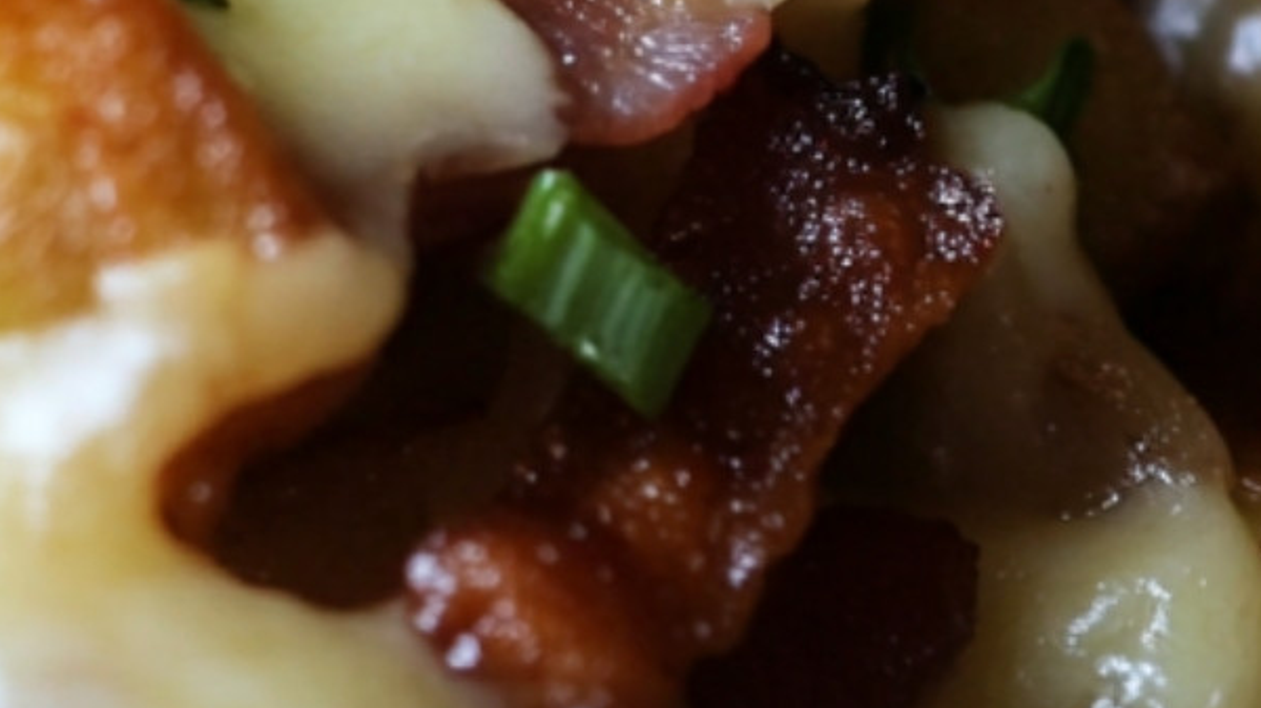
Question: Is the gap between the camera and the bacon piece at (x=734, y=427) smaller than 40 cm? True or false?
Answer: true

Question: How long would a straight line from the bacon piece at (x=734, y=427) to point (x=1032, y=704) be?
Answer: 1.9 cm

Question: What is the distance between the camera and point (x=686, y=625)?
Answer: 18.4 cm

Question: What is the distance between the camera and point (x=150, y=53)?
Answer: 18.1 cm

Question: Please tell me the depth of point (x=1032, y=704) as seen from the camera.
Answer: 19.3 cm

Question: Where along the depth axis is point (x=465, y=559), counting from the camera?
Answer: 18.1 cm

Question: In three-dimensional space, how far apart are point (x=686, y=625) and point (x=465, y=559)?
Answer: 1.1 cm

